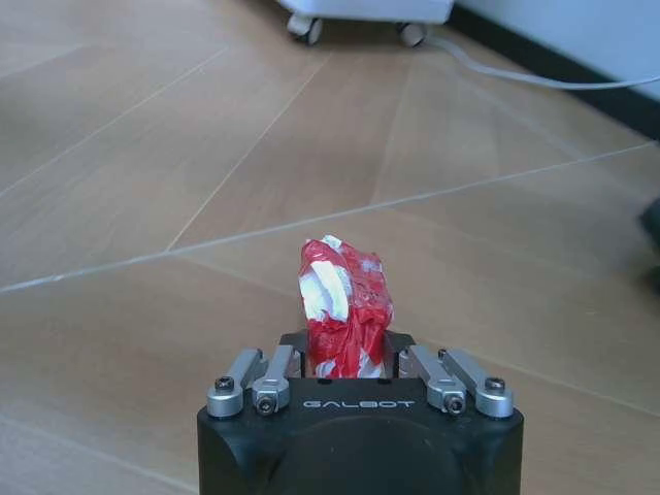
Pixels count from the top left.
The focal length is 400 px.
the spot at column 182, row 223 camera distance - 331 millimetres
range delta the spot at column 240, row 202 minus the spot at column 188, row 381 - 127 millimetres
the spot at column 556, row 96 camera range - 780 millimetres
